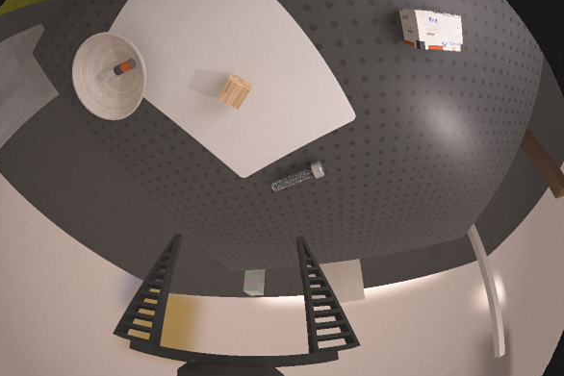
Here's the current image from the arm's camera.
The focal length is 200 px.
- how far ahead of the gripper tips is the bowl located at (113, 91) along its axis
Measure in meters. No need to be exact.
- 0.24 meters
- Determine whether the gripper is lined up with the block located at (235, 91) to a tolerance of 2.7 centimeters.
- no
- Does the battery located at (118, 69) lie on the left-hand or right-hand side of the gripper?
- left
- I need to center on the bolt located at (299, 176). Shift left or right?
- right
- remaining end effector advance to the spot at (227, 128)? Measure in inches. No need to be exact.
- 10 inches
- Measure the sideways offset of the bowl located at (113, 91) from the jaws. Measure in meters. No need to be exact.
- 0.24 meters left
